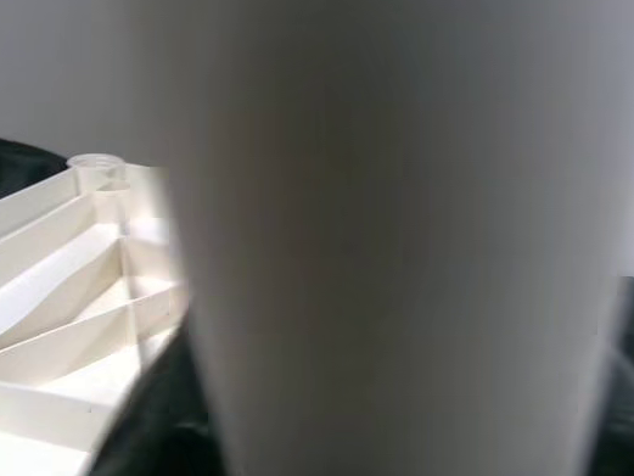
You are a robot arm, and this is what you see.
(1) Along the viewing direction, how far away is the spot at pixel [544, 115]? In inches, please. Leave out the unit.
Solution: 1.7
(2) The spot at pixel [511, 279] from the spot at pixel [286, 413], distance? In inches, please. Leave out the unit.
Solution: 1.2
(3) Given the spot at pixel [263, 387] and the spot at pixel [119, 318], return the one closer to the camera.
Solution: spot at pixel [263, 387]
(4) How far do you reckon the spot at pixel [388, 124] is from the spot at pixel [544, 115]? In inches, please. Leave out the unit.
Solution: 0.6
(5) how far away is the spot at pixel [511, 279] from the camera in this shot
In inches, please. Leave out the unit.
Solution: 1.9
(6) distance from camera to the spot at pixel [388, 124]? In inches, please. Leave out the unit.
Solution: 1.8
